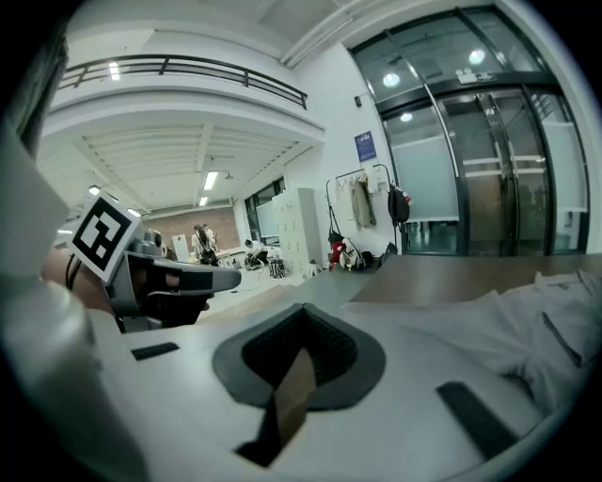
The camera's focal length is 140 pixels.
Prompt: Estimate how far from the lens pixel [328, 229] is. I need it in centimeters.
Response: ~277.3 cm

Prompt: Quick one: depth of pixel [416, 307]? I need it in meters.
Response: ~0.230 m

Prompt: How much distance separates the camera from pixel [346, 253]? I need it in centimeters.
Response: ~202.0 cm

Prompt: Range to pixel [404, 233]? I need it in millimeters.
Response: ~2082 mm

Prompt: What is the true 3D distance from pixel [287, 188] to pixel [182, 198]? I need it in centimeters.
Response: ~388.4 cm

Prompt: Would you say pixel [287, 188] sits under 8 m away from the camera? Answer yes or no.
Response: yes

